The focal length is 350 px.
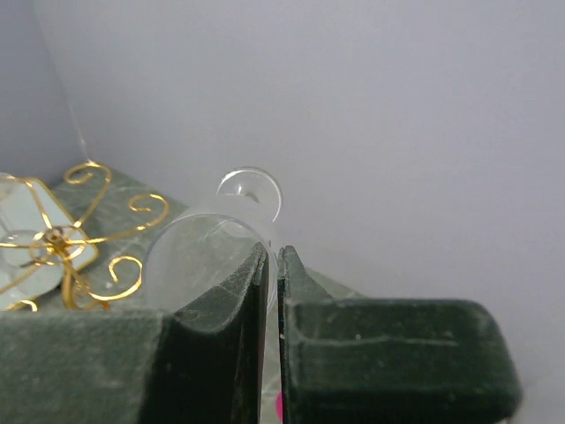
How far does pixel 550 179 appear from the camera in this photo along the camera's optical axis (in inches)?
17.67

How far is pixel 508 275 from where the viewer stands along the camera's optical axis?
56.7cm

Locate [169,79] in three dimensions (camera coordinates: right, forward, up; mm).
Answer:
(-232, 666, 250)

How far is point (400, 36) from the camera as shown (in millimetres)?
440

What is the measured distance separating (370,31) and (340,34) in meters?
0.042

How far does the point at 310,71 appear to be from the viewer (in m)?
0.525

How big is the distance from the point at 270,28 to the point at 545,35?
34.7 centimetres

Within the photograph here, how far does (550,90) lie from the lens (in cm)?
39.6

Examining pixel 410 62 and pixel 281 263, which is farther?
pixel 410 62

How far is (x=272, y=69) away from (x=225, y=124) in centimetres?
16.2

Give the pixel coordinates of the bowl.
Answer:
[199,256]

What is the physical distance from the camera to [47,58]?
0.765 metres

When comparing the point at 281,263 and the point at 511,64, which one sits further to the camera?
the point at 511,64

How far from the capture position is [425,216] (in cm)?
57.9

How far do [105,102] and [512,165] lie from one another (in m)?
0.818

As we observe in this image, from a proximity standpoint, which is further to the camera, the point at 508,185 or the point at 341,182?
the point at 341,182

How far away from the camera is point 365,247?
2.268 ft

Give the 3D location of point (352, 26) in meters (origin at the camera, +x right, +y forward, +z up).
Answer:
(0.085, 0.460, 0.245)
